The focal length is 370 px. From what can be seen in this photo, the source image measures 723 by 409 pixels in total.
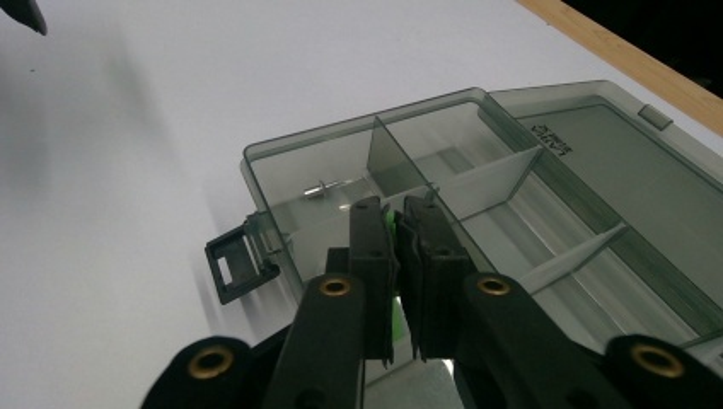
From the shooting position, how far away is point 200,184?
0.637 ft

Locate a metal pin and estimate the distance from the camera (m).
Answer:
(321, 190), 0.193 m

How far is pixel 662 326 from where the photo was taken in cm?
15.3

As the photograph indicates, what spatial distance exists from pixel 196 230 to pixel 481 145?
16.1 cm

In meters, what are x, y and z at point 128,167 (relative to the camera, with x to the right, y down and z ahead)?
(-0.124, -0.020, 0.196)

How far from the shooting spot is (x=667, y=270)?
0.458 feet

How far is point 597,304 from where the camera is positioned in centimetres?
17.2

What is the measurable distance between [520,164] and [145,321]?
17.8 cm

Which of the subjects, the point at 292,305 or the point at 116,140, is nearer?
the point at 292,305

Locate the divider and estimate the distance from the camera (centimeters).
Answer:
[387,162], 18.0 centimeters

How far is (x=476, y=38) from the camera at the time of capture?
1.034 ft

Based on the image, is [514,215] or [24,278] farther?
[514,215]

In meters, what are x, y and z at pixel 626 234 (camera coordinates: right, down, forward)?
(0.108, 0.012, 0.149)

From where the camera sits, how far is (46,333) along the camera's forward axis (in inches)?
5.63

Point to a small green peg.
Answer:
(389,224)

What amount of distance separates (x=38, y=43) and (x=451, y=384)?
0.33 metres

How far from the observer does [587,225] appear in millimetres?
167

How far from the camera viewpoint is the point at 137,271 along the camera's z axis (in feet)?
0.53

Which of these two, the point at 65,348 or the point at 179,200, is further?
the point at 179,200

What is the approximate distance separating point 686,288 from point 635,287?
21mm
